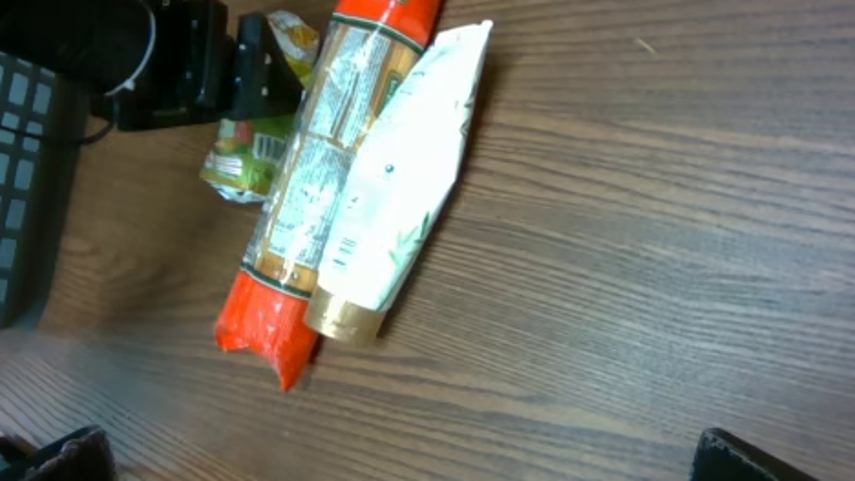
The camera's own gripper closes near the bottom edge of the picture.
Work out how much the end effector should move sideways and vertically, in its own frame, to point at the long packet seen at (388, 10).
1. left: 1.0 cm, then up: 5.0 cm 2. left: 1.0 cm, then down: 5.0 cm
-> 1. left: 1.0 cm, then up: 5.0 cm
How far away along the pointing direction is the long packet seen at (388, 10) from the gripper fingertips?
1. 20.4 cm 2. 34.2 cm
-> 2. 34.2 cm
